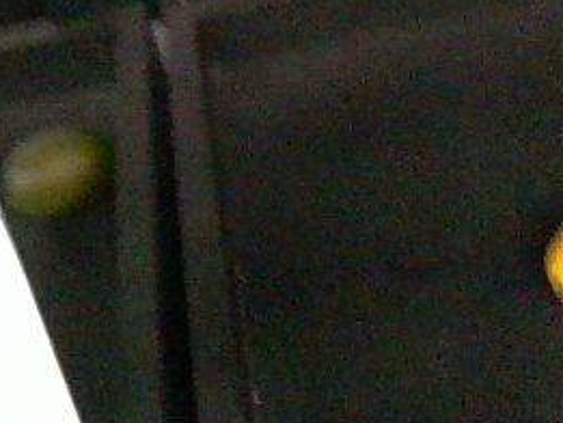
Query: What's the depth of the surface at [152, 393] in this frame, in centimeters?
Result: 51.5
Query: Could you work out the distance between the surface at [154, 221] and the surface at [152, 266], in centimeters?
Result: 4.0
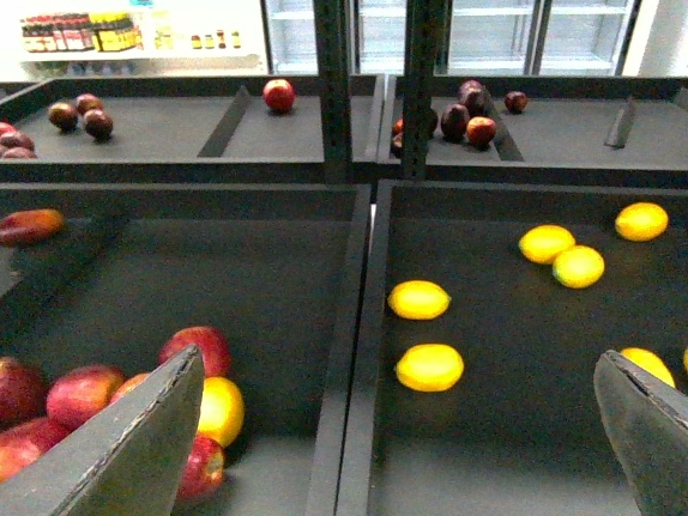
Query: What's the depth of the surface at [267, 422] in this frame, in centimeters?
Result: 55.1
Query: Could you work out the distance between the surface at [622, 131] and the surface at [420, 315], in centimeters?
Result: 89.9
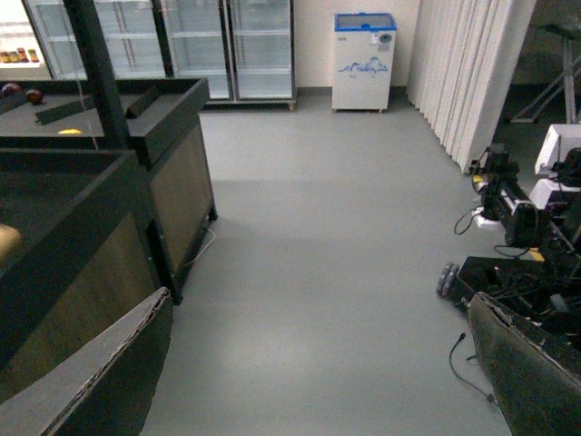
Query: What's the depth of the surface at [52, 379] in this frame, in centimeters?
Result: 6.6
Query: Could you work out the distance between the surface at [503, 326] and the surface at [141, 398], in centimeters?
Result: 8.7
